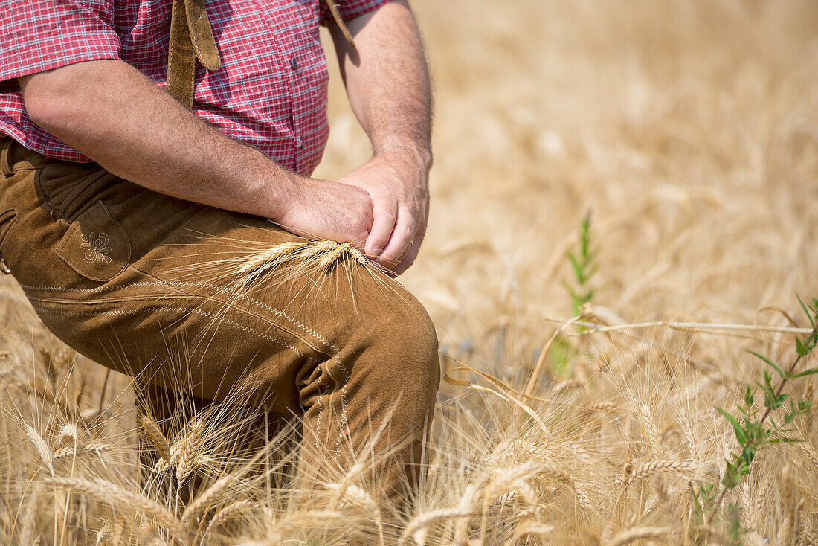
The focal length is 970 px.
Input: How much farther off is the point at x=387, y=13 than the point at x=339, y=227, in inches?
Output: 9.2 inches
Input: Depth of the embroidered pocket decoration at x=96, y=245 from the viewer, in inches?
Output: 37.0 inches
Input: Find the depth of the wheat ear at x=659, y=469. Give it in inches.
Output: 38.2 inches
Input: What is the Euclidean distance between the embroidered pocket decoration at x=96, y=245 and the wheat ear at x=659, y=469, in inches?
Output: 23.4 inches
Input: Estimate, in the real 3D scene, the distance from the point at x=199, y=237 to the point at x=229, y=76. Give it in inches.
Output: 6.7 inches
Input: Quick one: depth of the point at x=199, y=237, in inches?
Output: 37.6 inches
